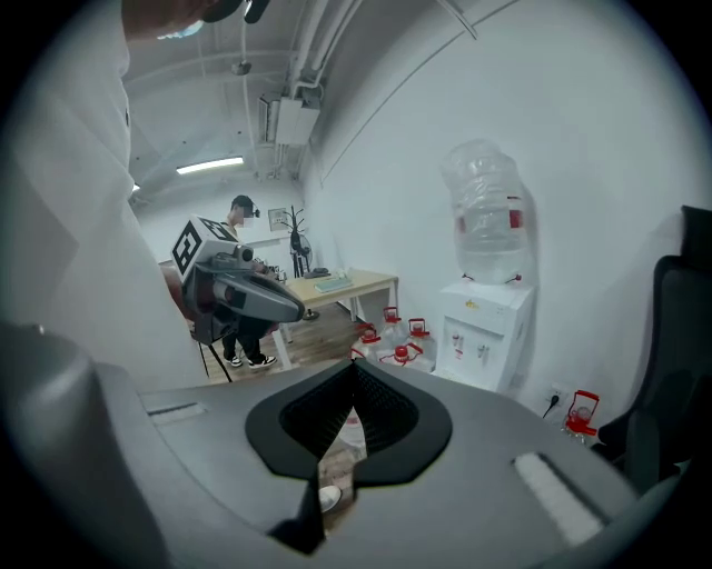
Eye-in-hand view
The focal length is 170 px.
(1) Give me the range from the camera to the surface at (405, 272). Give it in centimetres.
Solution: 124.1
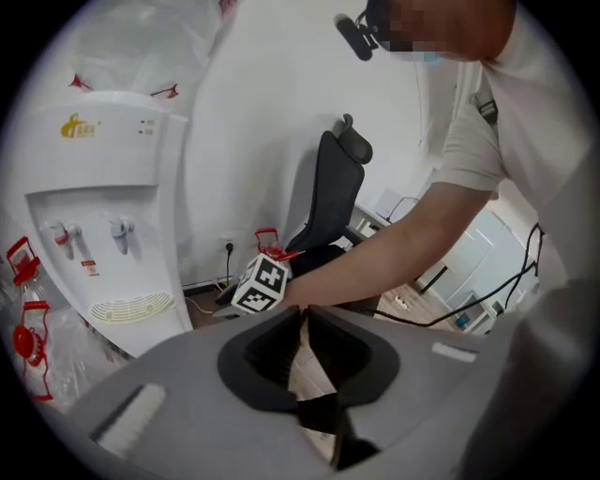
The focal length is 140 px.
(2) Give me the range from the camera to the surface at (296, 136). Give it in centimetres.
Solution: 52.9
